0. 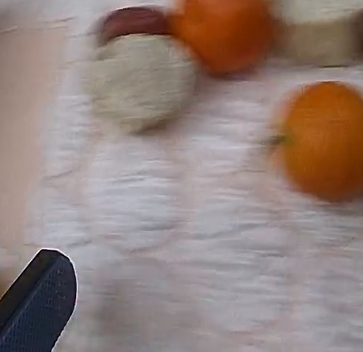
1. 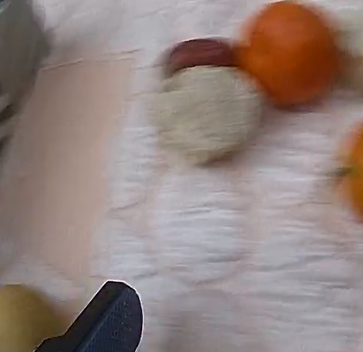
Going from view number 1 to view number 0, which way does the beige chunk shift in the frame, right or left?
Left.
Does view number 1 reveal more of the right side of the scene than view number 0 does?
No.
